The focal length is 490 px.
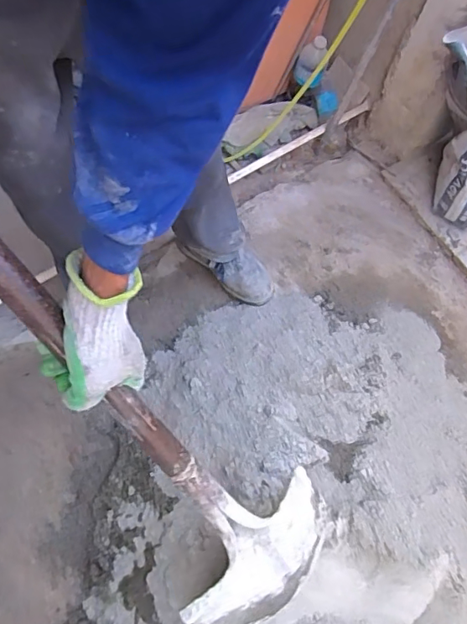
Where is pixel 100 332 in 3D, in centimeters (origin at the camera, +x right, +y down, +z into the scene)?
(-11.7, 1.6, 45.2)

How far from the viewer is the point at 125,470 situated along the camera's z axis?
3.273 ft

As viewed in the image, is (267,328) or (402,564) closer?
(402,564)

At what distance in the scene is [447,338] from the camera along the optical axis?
1.159 meters

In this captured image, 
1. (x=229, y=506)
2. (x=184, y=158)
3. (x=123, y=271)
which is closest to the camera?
(x=184, y=158)

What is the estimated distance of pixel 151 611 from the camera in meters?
0.855

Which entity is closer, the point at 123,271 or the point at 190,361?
the point at 123,271

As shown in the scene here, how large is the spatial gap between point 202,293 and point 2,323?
0.432 meters

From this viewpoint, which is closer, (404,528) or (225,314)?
(404,528)

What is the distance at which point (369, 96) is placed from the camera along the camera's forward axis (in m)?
1.301

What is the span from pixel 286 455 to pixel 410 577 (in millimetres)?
270

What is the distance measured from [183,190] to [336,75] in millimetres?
1189

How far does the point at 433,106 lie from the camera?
110.5 cm

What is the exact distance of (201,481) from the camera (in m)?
0.585

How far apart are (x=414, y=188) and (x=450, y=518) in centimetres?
80.7

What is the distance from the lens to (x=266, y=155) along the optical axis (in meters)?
1.276

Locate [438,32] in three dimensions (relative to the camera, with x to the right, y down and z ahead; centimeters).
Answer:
(44.9, -61.6, 99.1)

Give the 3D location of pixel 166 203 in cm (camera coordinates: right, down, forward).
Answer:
(-5.5, -9.3, 41.0)

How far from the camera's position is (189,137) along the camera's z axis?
37.5cm

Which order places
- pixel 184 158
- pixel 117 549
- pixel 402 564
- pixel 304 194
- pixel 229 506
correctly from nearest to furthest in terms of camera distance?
pixel 184 158
pixel 229 506
pixel 402 564
pixel 117 549
pixel 304 194

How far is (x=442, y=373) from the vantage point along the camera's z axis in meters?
1.109

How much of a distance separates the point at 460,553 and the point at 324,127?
1.032 m

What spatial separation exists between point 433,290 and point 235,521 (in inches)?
32.31
